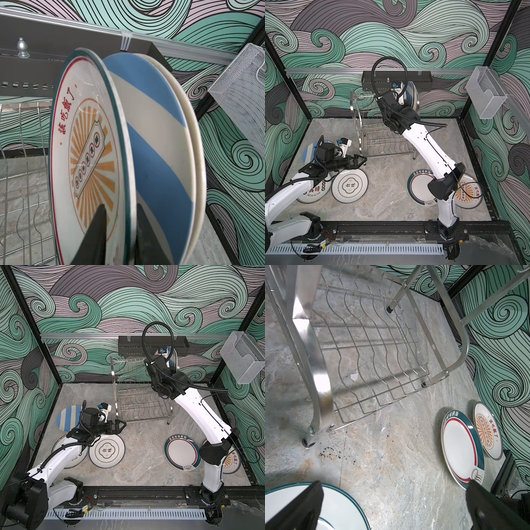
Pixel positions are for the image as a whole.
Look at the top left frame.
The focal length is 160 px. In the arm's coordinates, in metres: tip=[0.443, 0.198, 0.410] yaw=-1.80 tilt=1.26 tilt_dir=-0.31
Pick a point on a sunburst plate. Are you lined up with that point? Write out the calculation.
Sunburst plate: pixel (89, 153)
Spot straight below the gripper: (116, 211)
Error right in the image ~ -0.019 m
Error up in the image ~ 0.057 m
Image right, in the arm's axes = (cos(yaw), sin(yaw)) = (cos(-1.80), sin(-1.80)) = (-0.227, -0.974)
Image up, in the arm's axes = (-sin(yaw), cos(yaw)) = (0.974, -0.227)
Move = error right * image right + error up * image up = -0.019 * (-0.227, -0.974) + 0.057 * (0.974, -0.227) = (0.060, 0.006) m
Goal = tip + move = (0.443, 0.198) + (0.060, 0.006) = (0.503, 0.204) m
Length of the move = sqrt(0.060**2 + 0.006**2) = 0.060 m
Lined up (within 0.02 m)? 0.060 >= 0.02, so no
